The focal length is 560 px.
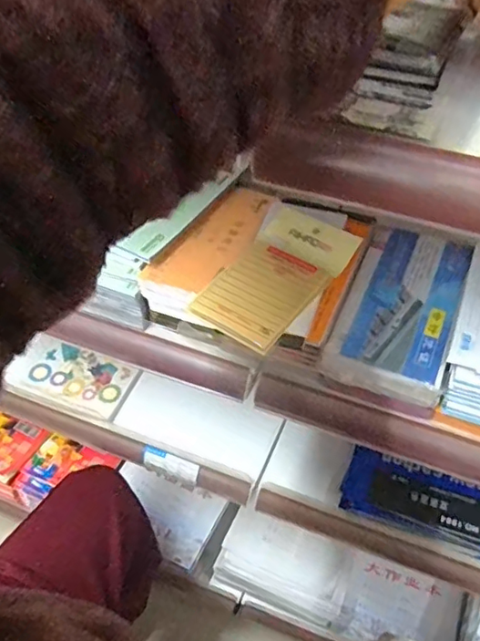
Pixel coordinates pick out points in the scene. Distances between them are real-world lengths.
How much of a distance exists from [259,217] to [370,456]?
30.8cm

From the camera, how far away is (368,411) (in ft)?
1.58

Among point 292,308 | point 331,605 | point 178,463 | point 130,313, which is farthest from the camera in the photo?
point 331,605

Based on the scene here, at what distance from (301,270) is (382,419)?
0.15 metres

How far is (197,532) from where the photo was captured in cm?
87.5

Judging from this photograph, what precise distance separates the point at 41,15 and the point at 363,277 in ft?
1.24

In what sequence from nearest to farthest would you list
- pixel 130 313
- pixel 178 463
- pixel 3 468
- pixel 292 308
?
pixel 292 308, pixel 130 313, pixel 178 463, pixel 3 468

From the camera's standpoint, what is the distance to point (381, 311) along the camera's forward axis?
48.5 cm

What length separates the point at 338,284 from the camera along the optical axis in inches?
19.56

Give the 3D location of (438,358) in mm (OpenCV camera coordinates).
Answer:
(160, 31, 447)

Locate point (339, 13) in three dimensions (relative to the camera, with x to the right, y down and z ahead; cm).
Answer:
(3.8, -11.5, 22.1)

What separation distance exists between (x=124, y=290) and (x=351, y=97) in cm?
28.3

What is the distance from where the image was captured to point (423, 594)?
0.86 meters

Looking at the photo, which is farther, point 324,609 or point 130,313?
point 324,609

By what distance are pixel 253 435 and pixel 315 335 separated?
13.54 inches

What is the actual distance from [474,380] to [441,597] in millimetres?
595

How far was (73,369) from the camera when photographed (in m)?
0.81

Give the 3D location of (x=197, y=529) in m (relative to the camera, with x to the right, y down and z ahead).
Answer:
(-0.068, 0.333, 0.880)

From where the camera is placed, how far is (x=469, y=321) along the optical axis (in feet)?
1.47

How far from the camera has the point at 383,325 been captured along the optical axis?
1.550 ft

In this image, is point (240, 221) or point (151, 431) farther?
point (151, 431)

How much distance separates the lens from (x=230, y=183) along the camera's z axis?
587mm

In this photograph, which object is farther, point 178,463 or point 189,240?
point 178,463
